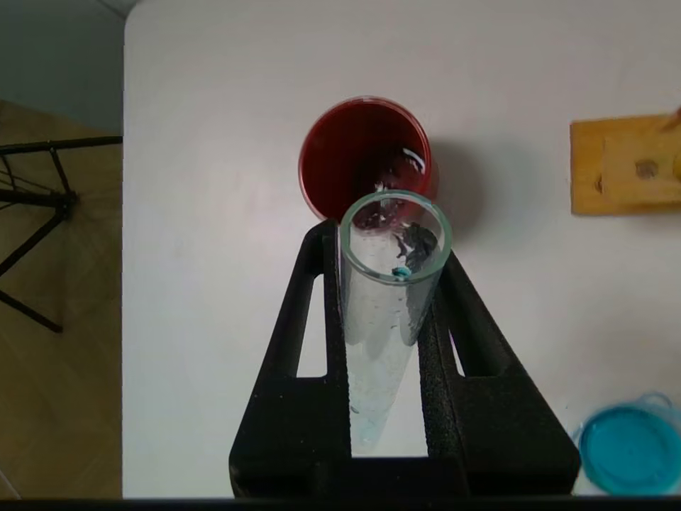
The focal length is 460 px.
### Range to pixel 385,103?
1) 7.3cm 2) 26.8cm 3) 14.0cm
2) 26.8cm

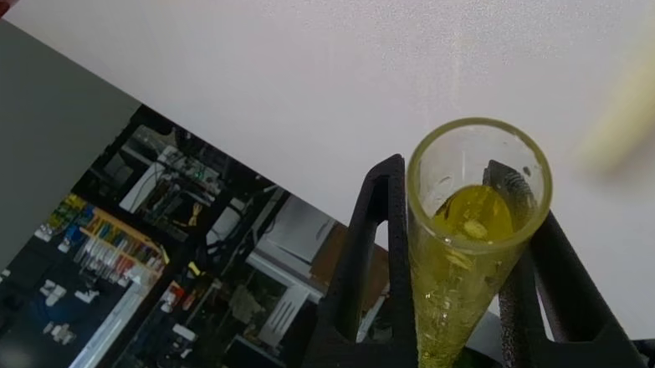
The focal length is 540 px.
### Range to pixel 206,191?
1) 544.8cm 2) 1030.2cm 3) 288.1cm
3) 288.1cm

